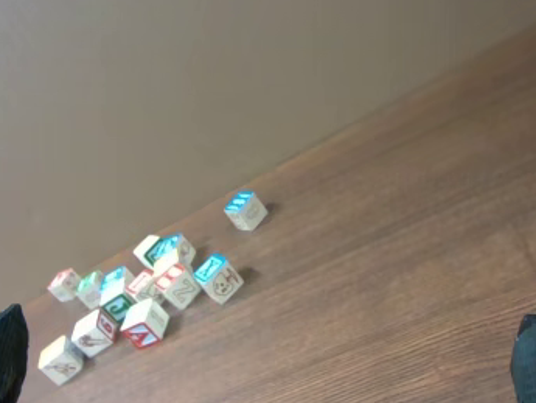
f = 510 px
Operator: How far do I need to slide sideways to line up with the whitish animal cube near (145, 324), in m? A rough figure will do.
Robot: left 0.12 meters
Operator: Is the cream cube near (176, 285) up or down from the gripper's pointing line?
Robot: down
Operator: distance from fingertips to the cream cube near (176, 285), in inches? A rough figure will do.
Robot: 16 inches
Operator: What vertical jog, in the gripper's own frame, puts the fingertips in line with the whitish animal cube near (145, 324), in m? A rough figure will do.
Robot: down 0.27 meters
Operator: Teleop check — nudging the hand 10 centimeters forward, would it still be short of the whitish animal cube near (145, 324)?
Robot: yes
